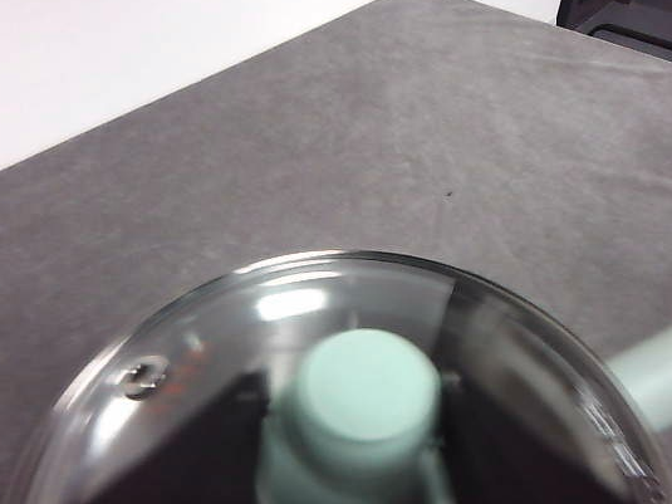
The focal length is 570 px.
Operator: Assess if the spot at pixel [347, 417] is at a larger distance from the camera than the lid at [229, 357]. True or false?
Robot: False.
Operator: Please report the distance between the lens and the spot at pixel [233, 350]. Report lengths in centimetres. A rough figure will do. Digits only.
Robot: 17
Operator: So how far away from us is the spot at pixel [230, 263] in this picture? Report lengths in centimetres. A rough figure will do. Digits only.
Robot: 39
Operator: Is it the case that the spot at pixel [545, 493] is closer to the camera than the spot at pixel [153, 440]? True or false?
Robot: True.
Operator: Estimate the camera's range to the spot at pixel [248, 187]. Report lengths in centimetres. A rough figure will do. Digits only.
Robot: 45
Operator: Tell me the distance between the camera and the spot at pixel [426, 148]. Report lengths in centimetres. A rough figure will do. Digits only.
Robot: 50
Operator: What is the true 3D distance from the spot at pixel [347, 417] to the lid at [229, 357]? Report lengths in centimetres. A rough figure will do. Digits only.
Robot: 8
